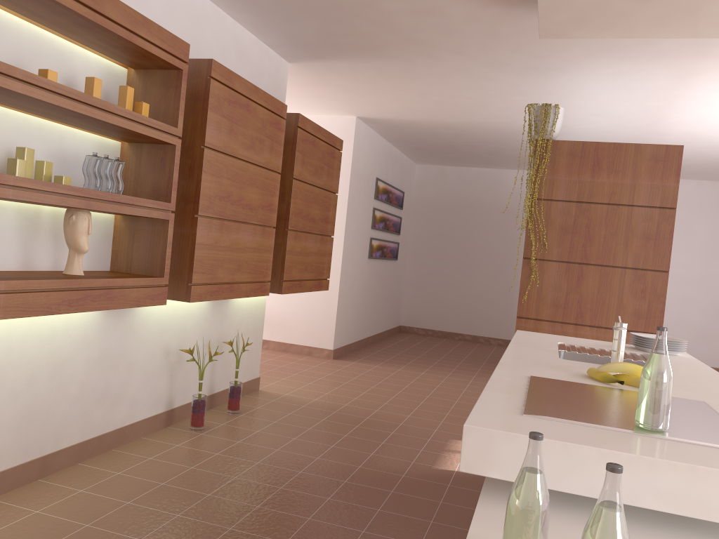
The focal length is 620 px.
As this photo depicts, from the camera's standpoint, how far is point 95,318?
2.97 meters

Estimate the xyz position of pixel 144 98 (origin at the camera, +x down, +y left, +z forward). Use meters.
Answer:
(-0.79, 0.99, 2.88)

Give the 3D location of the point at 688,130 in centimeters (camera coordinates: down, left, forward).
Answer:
(-124, -294, 556)

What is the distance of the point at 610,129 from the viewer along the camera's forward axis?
5.80 m

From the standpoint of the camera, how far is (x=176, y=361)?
3.67 m

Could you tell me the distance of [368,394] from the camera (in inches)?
196

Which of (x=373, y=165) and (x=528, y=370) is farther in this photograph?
(x=373, y=165)

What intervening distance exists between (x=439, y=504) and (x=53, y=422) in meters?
1.79

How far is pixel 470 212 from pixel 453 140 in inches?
81.9

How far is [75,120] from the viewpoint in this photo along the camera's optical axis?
7.94ft

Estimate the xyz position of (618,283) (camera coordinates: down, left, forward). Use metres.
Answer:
(0.09, -1.67, 4.01)

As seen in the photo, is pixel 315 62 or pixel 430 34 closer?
pixel 430 34

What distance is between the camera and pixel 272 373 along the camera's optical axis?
544 centimetres

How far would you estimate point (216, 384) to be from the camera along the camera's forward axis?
13.7ft

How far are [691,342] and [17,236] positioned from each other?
8.12 meters

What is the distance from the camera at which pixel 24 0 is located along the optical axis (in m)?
2.12

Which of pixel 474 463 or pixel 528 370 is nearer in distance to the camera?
pixel 474 463

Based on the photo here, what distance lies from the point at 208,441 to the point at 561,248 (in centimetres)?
252

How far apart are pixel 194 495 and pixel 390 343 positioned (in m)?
5.36

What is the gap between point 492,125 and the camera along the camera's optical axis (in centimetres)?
615

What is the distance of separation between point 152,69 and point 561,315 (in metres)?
2.88

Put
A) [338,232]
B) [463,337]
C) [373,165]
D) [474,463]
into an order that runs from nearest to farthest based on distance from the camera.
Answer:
[474,463] < [338,232] < [373,165] < [463,337]

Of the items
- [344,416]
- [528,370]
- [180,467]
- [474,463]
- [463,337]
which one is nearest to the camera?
[474,463]
